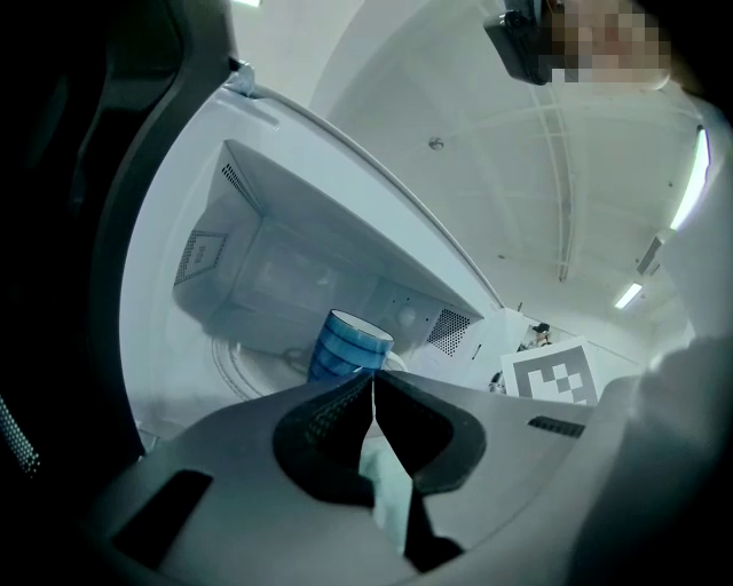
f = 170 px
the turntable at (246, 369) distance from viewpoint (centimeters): 16.2
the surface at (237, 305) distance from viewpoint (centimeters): 27.1
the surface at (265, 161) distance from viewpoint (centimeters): 6.7
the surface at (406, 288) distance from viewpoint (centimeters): 32.4
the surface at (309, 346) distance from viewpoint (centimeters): 28.7
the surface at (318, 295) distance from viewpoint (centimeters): 36.5
